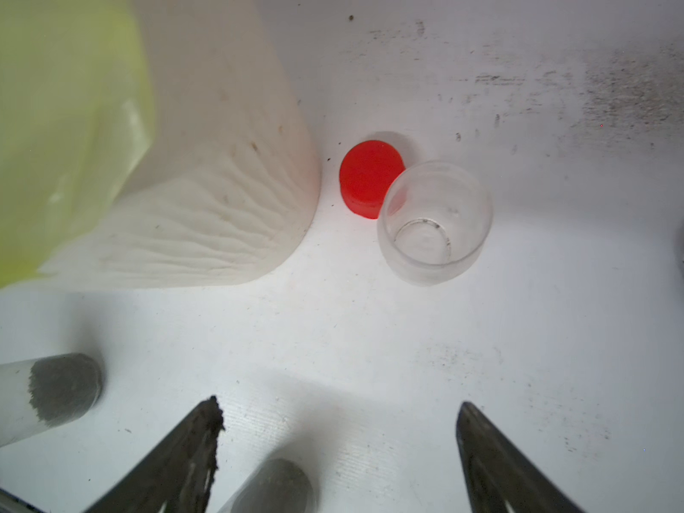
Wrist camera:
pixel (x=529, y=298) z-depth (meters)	0.270
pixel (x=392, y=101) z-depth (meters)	0.321
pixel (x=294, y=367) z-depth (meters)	0.304
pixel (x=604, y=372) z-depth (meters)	0.253
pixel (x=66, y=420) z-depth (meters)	0.313
